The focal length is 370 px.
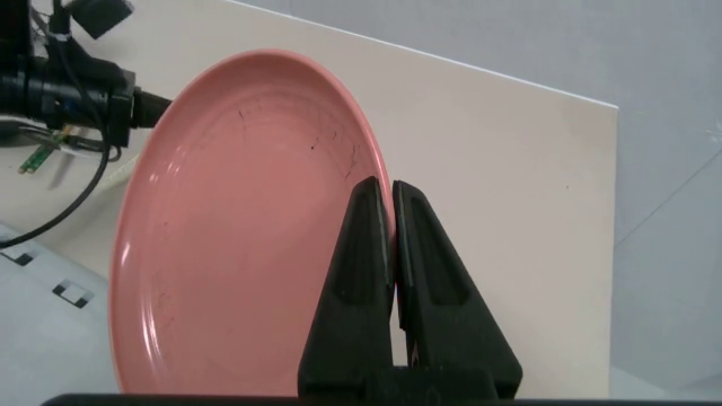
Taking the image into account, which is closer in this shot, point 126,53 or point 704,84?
point 704,84

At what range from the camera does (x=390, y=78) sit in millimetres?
652

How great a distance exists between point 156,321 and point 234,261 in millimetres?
56

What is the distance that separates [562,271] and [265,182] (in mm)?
398

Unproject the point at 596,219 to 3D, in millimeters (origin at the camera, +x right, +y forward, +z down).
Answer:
(316, 488, 26)

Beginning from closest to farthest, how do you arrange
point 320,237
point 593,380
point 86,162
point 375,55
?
point 320,237, point 593,380, point 86,162, point 375,55

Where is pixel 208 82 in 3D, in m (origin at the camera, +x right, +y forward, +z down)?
(-0.076, 0.187, -0.059)

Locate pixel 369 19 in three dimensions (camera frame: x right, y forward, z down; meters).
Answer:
(0.021, 0.684, -0.334)

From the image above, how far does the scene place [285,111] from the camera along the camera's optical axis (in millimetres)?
175

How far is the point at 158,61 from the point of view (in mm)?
675

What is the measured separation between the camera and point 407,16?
0.652 meters

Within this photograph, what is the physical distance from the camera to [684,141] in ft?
1.962

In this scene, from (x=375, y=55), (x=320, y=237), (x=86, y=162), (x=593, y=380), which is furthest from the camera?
(x=375, y=55)

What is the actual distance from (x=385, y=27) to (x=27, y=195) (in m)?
0.598

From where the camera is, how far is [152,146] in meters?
0.202

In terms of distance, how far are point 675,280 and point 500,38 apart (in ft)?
2.172

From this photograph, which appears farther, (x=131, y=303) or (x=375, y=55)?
(x=375, y=55)

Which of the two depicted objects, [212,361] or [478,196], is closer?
[212,361]

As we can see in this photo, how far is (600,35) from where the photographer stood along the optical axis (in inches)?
21.58

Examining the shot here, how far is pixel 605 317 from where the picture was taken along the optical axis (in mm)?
401

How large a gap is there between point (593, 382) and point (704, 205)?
51.6 cm

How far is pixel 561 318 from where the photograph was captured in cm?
39.7

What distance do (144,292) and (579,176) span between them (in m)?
0.559
